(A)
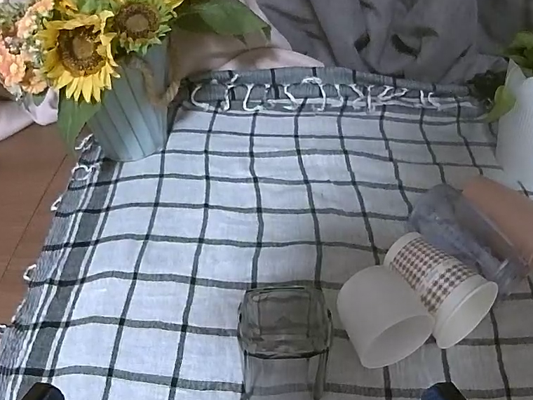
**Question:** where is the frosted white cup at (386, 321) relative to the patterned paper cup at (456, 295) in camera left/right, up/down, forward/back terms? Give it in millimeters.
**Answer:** Left 63 mm, then down 17 mm, then back 7 mm

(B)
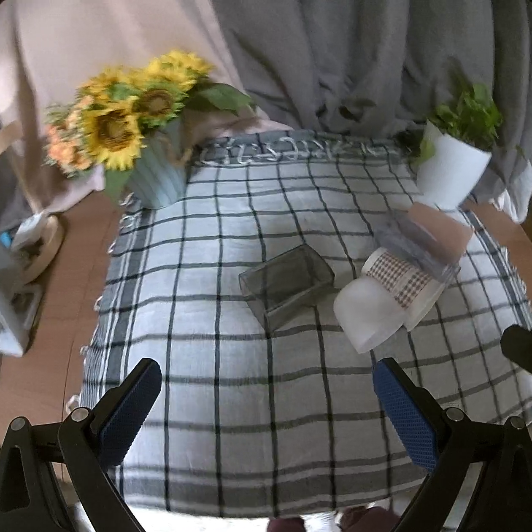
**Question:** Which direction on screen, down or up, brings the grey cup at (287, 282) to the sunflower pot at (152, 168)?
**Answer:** Up

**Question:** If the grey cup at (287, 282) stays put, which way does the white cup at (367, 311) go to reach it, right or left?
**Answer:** Left

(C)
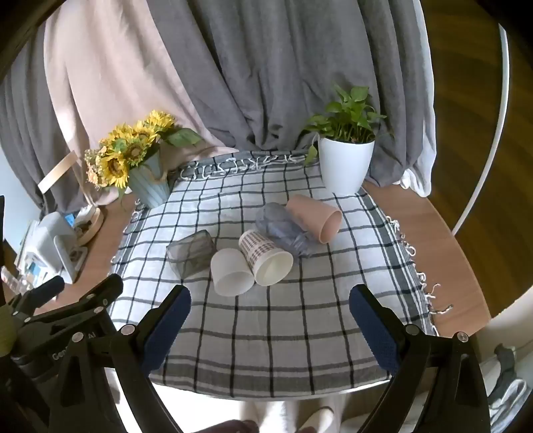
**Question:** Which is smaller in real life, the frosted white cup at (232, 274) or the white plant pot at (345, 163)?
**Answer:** The frosted white cup

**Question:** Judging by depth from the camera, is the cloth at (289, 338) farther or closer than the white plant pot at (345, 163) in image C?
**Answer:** Closer

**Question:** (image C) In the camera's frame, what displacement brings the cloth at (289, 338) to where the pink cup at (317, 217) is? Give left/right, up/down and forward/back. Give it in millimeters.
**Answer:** Right 56 mm, then up 190 mm, then forward 86 mm

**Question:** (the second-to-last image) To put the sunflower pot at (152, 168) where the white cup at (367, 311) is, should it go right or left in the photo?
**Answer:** Right

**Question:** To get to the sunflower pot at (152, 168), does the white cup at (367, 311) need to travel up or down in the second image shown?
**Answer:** Up

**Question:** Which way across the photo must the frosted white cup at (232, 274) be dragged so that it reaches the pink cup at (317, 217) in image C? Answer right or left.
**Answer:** Right

